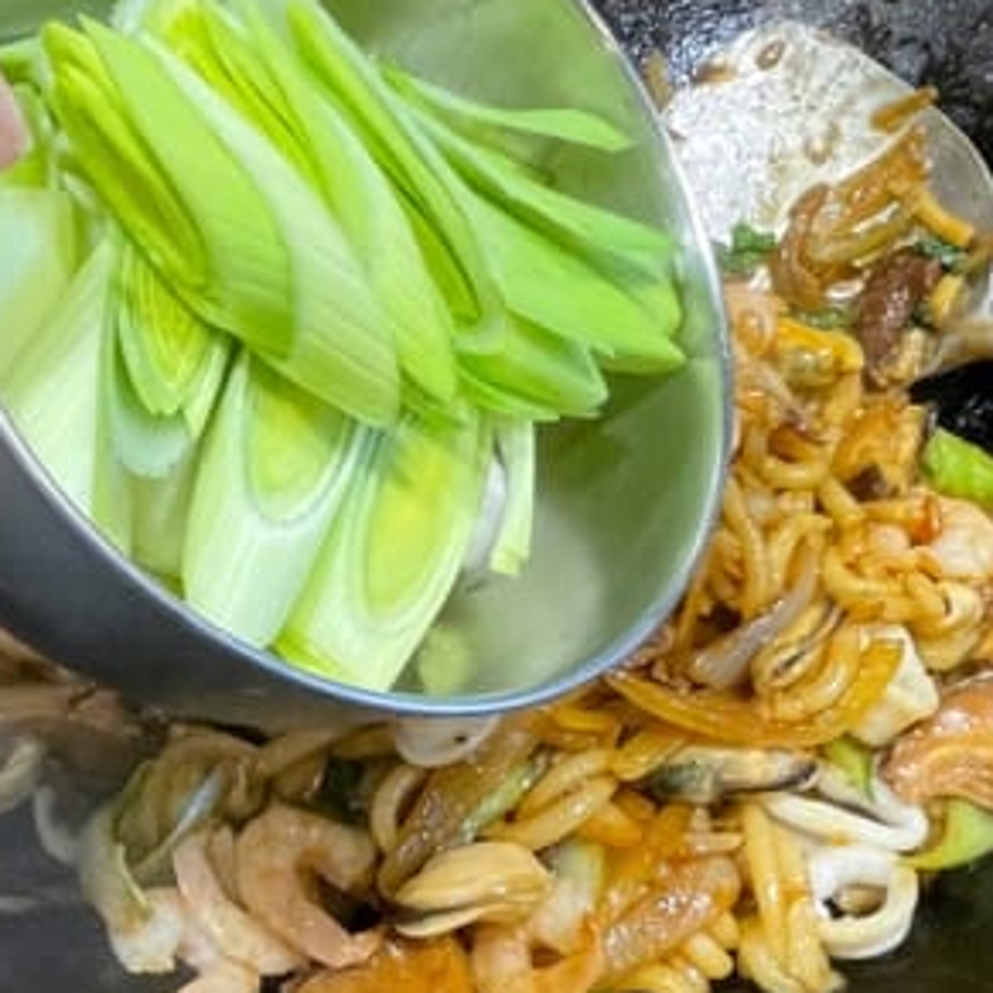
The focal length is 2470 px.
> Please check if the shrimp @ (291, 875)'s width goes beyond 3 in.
no
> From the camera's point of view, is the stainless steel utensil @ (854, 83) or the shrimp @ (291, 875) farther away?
stainless steel utensil
